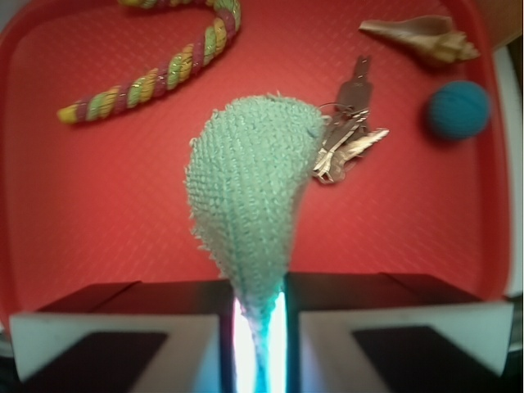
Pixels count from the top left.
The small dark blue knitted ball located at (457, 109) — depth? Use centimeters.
17.4 cm
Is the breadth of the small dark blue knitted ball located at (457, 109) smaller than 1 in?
No
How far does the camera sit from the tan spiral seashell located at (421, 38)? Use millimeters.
190 mm
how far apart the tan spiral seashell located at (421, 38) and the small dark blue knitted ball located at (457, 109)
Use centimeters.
6.3 cm
